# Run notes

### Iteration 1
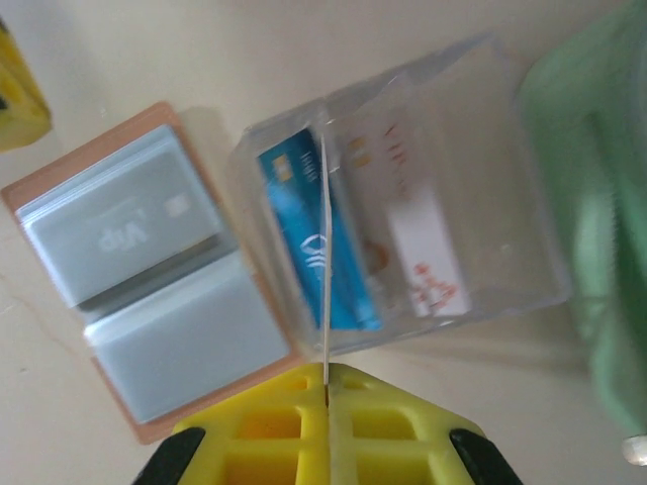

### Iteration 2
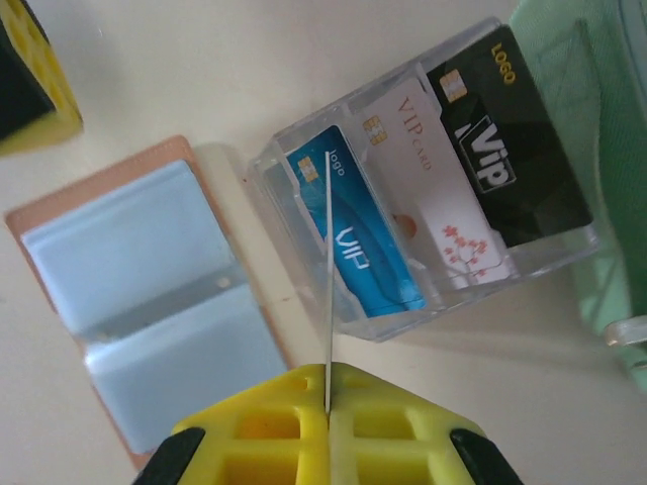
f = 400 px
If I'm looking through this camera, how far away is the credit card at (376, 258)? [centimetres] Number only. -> 18.1
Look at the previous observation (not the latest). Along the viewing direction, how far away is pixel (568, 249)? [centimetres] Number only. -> 18.9
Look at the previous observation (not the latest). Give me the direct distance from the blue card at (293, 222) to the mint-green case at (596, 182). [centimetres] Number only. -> 12.3
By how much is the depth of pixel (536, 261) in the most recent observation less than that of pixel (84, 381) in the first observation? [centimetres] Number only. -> 6.0
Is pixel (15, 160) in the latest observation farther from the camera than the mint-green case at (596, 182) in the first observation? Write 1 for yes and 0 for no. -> 1
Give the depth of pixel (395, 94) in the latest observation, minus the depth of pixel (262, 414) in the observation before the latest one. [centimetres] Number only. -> 9.2
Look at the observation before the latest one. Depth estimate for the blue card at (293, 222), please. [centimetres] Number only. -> 18.3
